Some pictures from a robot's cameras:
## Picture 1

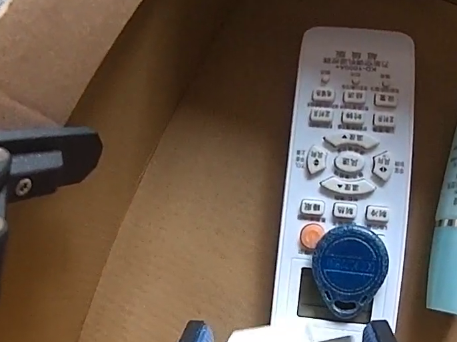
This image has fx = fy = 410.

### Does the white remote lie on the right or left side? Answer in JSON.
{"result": "right"}

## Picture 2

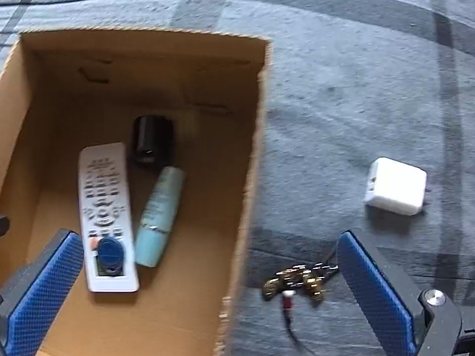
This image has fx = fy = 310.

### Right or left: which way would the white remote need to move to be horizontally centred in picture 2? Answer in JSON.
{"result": "right"}

